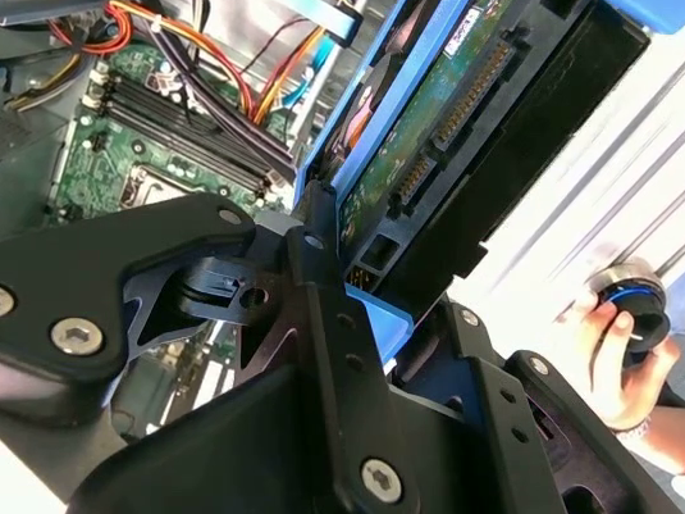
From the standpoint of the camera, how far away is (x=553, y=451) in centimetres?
10.7

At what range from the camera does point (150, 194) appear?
41.6 cm

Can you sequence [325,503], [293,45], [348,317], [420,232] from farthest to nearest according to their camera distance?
[293,45] → [420,232] → [348,317] → [325,503]

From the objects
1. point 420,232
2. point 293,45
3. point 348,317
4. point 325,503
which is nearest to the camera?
point 325,503

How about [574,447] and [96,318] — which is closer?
[96,318]

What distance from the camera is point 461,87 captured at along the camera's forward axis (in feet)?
0.35

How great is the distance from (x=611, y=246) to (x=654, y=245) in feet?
0.12

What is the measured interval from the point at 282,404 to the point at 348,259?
0.184 ft

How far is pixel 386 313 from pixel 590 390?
41.3 centimetres

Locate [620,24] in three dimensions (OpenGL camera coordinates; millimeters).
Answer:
(49, 41, -91)

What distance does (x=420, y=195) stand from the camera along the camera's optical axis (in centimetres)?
11.4

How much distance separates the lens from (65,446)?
0.06m

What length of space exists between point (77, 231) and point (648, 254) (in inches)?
19.26

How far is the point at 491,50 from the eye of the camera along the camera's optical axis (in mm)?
100

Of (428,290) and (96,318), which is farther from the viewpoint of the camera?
(428,290)

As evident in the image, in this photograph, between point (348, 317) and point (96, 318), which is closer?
point (96, 318)

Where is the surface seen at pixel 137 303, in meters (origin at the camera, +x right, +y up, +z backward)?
(-0.038, -0.009, -0.092)

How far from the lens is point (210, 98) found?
0.32 meters

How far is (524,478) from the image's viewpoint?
7.7cm

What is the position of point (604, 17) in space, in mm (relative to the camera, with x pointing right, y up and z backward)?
(46, 42, -91)

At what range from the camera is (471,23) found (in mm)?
113

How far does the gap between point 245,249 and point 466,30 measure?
70 millimetres

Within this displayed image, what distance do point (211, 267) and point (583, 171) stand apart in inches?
15.54
